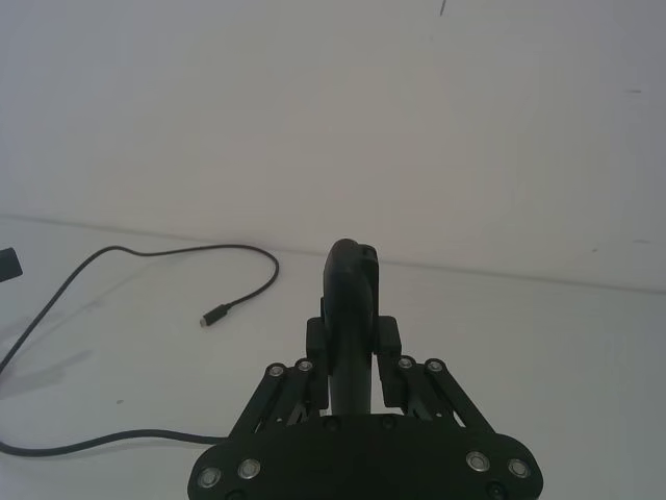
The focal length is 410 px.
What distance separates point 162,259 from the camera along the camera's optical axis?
543 millimetres

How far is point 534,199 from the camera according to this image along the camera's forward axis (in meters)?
0.498

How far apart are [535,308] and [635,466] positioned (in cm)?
18.2

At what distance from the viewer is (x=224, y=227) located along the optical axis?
612mm

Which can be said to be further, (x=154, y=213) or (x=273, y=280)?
(x=154, y=213)

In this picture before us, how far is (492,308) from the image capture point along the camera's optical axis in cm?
45.7

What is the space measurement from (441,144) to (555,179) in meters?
0.140

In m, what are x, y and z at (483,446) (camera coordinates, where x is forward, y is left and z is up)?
(0.104, -0.038, -0.050)

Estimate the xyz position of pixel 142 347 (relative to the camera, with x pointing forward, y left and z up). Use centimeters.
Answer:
(39.1, 18.6, -9.4)

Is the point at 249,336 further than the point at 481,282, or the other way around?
the point at 481,282

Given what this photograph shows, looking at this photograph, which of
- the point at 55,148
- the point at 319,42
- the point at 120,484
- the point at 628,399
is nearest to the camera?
the point at 120,484

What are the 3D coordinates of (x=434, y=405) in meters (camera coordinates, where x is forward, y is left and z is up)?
(0.131, -0.032, -0.050)

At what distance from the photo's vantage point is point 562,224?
50.3cm

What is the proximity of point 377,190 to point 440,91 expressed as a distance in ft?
0.466

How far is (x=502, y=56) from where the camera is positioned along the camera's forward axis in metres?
0.431

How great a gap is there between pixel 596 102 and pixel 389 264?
11.51 inches

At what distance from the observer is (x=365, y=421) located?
0.370 ft

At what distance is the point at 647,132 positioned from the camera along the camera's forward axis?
0.434m

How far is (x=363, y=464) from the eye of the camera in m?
0.099

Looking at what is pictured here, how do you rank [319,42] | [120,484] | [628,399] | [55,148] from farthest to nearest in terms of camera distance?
[55,148], [319,42], [628,399], [120,484]

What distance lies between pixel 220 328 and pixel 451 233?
31.5 centimetres

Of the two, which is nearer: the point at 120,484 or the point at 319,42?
the point at 120,484
